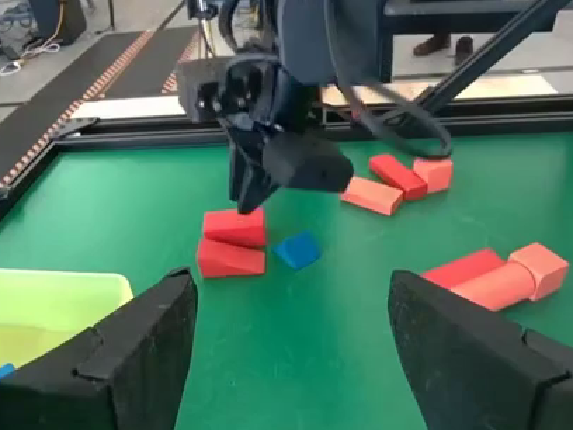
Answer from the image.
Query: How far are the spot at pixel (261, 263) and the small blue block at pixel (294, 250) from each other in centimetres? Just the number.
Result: 3.4
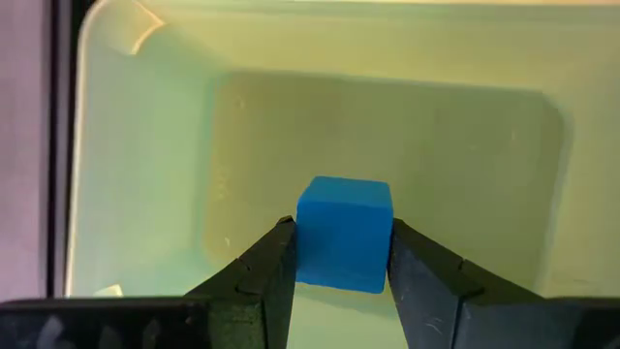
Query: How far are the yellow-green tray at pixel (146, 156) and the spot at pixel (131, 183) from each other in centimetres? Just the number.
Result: 1.3
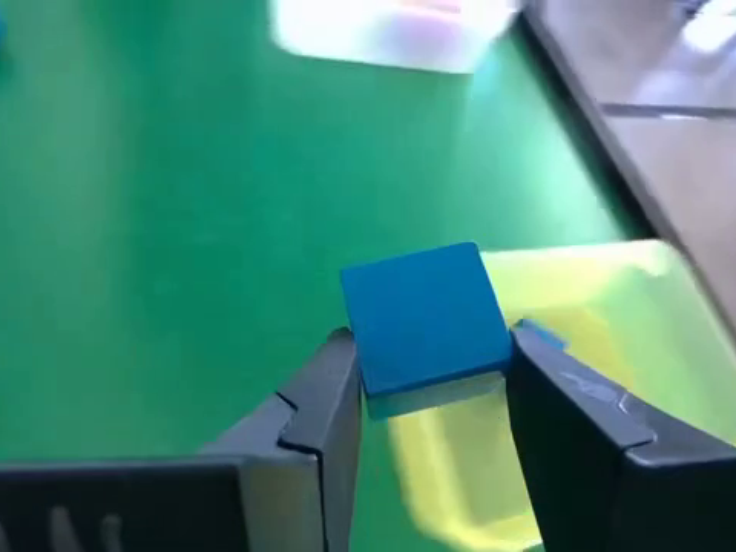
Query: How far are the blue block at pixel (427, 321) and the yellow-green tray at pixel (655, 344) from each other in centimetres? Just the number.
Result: 25.6
